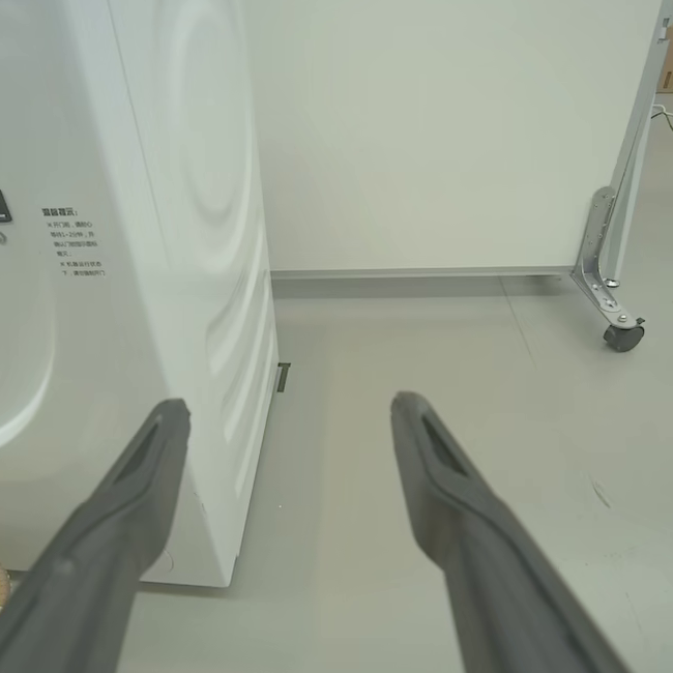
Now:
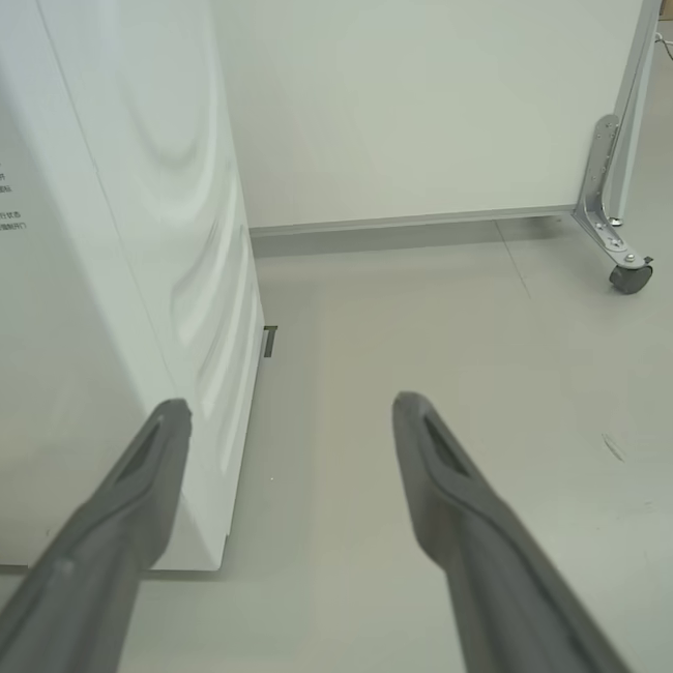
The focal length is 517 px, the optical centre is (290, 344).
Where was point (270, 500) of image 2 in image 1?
[277, 527]
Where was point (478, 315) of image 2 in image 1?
[479, 364]
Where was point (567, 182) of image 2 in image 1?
[566, 245]
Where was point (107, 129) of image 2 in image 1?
[169, 195]
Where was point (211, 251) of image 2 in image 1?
[239, 294]
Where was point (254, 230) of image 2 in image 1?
[274, 273]
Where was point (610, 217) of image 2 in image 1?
[606, 279]
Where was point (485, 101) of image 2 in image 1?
[491, 169]
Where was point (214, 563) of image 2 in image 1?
[224, 580]
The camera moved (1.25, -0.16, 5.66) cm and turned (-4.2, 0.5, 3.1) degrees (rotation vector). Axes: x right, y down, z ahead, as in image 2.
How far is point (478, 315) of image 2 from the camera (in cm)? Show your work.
Same point in image 1: (479, 364)
Lens distortion: small
Without the rotation = (479, 364) rotated by (4.2, -0.5, -3.1) degrees = (474, 316)
Shift in x = 474 - 478 = -4 px, too small to triangulate
Depth ≈ 83.3 cm
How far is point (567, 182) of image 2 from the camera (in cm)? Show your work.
Same point in image 1: (566, 245)
Lens distortion: small
Without the rotation = (566, 245) rotated by (4.2, -0.5, -3.1) degrees = (558, 191)
Shift in x = 558 - 567 = -9 px, too small to triangulate
Depth ≈ 89.1 cm
